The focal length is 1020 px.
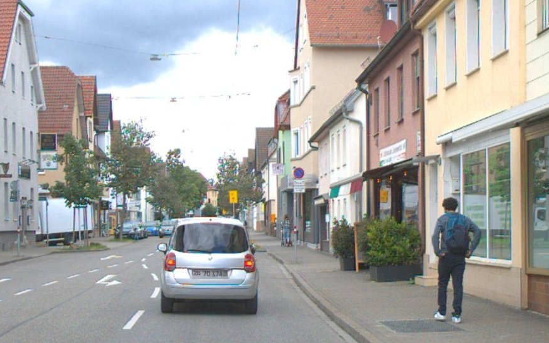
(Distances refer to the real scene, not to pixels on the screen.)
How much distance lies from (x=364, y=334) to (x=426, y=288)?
7811 mm

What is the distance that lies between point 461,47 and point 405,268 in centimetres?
597

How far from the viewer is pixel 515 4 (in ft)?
53.9

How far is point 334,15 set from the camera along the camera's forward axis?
5432cm

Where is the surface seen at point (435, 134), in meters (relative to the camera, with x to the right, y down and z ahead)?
(3.50, -0.77, 22.36)

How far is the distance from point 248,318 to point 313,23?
38908mm

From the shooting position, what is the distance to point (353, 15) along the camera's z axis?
5435 cm

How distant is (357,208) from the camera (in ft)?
119

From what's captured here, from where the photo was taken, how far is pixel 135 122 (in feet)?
260

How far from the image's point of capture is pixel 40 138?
201ft

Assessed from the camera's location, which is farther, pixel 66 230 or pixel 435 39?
pixel 66 230

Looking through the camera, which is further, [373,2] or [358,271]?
[373,2]

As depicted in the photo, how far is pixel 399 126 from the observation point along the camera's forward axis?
2718 centimetres

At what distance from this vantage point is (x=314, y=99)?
173ft

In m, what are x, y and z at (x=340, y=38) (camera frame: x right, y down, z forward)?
(3.38, -6.48, 52.95)

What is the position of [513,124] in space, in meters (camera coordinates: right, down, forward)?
(3.35, -0.62, 14.44)

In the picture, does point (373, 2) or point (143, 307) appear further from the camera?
point (373, 2)

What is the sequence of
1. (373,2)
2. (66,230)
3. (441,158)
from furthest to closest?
(66,230) > (373,2) > (441,158)

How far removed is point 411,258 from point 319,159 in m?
25.2

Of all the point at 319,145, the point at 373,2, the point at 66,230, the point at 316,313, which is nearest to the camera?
the point at 316,313

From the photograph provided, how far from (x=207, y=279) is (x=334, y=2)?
132 feet

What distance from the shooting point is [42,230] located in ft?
214

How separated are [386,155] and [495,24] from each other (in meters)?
11.9
